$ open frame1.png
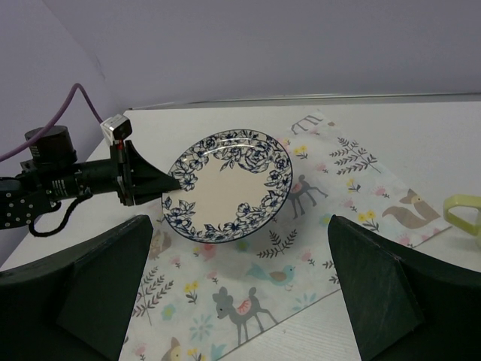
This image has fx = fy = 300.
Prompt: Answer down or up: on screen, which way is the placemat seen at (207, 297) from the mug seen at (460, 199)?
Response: Down

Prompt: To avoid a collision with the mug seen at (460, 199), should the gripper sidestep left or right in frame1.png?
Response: Left

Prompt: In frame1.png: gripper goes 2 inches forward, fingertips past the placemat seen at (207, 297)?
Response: No

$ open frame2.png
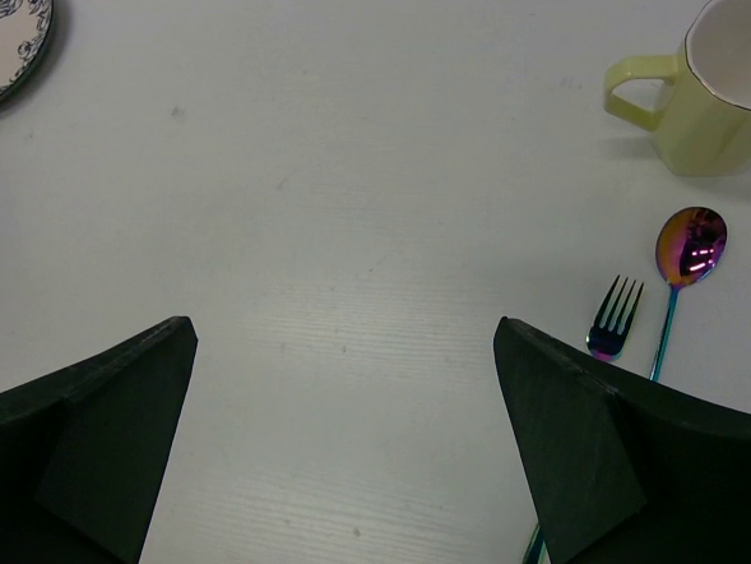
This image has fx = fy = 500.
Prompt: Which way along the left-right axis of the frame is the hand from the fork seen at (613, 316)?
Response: Left

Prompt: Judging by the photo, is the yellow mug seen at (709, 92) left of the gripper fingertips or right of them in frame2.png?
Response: Right

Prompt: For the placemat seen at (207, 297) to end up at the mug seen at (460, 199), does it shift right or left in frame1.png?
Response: Right

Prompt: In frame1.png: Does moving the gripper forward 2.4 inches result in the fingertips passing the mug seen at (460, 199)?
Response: No

